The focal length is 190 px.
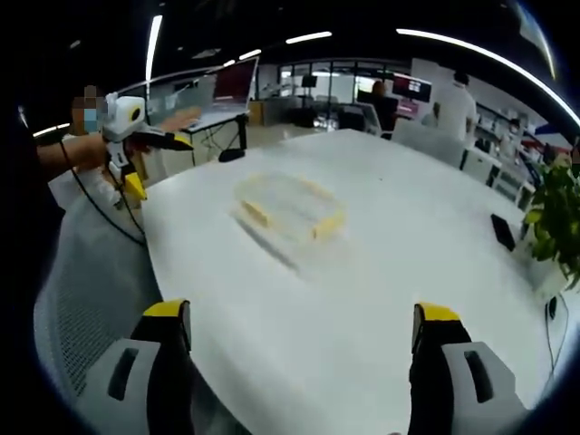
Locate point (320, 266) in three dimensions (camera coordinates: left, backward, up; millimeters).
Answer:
(-33, -277, -69)

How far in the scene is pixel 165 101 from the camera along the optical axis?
339.2 cm

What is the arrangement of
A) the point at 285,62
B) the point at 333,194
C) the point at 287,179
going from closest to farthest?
the point at 333,194
the point at 287,179
the point at 285,62

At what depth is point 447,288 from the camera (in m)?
0.229

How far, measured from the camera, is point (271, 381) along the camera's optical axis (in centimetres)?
15.1

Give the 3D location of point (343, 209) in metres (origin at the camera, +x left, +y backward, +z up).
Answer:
(-0.094, -0.391, 0.022)

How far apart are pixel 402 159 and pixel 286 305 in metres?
0.745

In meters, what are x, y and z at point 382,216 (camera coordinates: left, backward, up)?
(-0.178, -0.376, 0.009)

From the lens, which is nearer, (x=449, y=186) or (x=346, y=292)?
(x=346, y=292)

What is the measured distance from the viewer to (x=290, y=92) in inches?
176.62

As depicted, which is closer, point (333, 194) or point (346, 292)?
point (346, 292)

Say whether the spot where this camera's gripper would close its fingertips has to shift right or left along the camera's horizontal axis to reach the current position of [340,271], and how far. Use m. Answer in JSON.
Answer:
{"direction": "right", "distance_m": 0.051}

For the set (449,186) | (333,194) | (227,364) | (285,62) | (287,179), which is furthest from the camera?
(285,62)

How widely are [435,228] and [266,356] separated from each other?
403 mm

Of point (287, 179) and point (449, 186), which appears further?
point (449, 186)

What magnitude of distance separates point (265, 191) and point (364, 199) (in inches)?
9.16

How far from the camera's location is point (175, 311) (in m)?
0.081

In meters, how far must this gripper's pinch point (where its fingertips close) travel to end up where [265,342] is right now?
0.116

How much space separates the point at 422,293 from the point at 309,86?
504.8cm

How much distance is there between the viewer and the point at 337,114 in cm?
416.1

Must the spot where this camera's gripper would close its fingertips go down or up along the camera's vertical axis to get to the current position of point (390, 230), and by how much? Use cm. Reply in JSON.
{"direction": "up", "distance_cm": 3.6}

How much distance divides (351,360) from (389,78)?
4843 millimetres

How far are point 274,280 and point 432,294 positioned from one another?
9.59 inches

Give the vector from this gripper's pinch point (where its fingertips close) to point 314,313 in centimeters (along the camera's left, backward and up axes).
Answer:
(-0.9, -9.2, -6.0)

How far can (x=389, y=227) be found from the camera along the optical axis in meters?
0.350

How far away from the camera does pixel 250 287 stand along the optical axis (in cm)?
24.7

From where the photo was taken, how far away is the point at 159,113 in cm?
343.8
